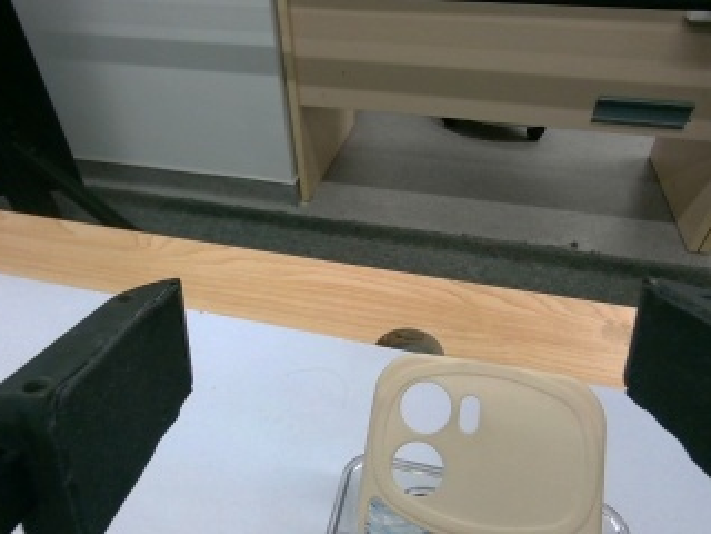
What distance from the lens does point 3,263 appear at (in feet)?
1.398

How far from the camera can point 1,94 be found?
124.3cm

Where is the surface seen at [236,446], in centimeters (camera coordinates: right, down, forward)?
(-6.5, 9.9, 26.8)

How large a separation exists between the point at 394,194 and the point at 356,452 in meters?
1.408

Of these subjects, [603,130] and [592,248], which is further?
[592,248]

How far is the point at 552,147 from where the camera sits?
6.016 feet

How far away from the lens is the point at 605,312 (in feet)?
1.173

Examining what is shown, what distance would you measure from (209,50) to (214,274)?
112.3cm

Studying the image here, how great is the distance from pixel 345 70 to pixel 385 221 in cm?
45.9

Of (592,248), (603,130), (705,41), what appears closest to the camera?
(705,41)

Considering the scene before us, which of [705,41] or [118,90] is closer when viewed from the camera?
[705,41]

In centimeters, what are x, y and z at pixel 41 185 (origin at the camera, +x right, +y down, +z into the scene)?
(-91.0, -23.5, 140.8)

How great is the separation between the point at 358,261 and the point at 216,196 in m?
0.600

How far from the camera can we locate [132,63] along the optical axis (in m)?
1.405

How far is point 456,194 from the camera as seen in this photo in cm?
160.9

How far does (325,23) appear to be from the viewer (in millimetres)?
1217

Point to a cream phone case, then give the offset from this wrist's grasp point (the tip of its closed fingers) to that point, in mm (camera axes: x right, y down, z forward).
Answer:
[485, 443], offset (34, 55, 54)

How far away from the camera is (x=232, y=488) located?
9.81 inches
